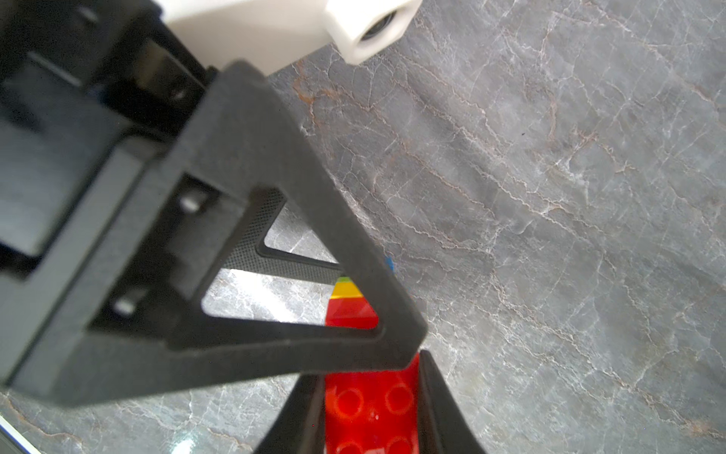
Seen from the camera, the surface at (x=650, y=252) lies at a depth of 0.179 m.
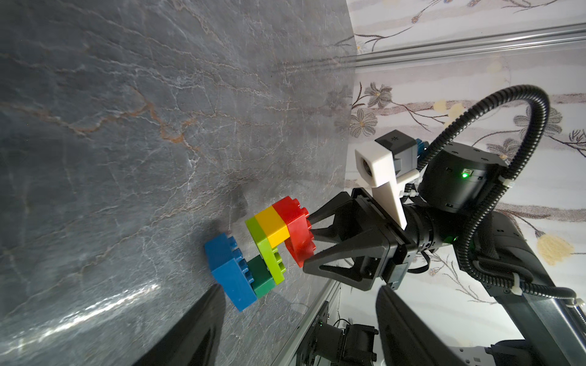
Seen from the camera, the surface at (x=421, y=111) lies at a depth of 0.706 m.
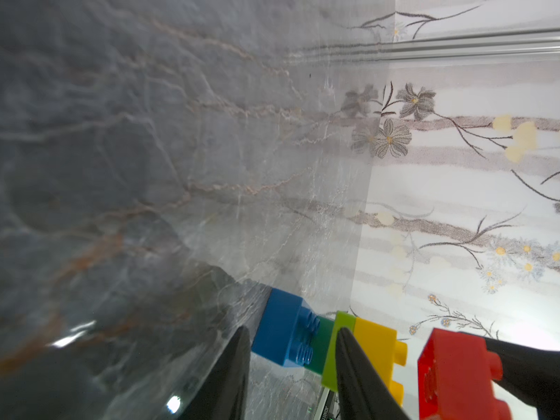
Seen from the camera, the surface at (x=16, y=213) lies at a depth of 0.040 m.
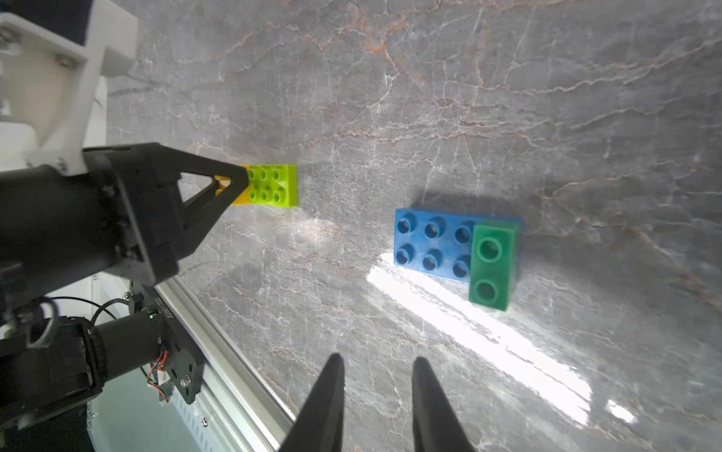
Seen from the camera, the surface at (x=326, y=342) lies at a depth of 0.227 m.
